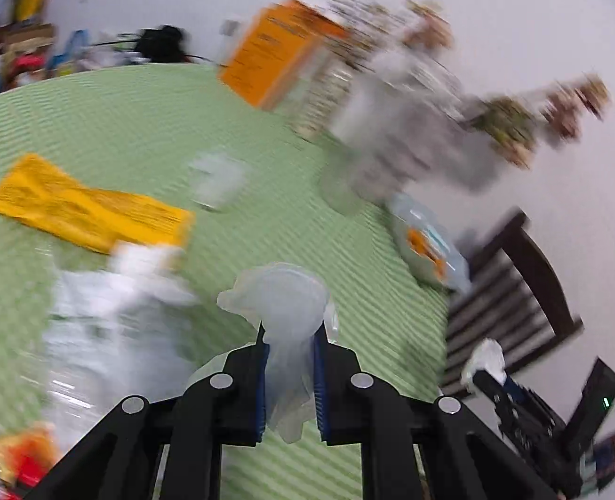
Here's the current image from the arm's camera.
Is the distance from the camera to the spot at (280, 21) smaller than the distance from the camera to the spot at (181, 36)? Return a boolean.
True
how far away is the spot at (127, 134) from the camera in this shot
Close to 30.5 cm.
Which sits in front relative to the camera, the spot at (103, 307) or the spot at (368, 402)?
The spot at (368, 402) sits closer.
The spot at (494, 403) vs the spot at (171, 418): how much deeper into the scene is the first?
Approximately 13.9 cm.
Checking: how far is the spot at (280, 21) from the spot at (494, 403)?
~71.1 cm
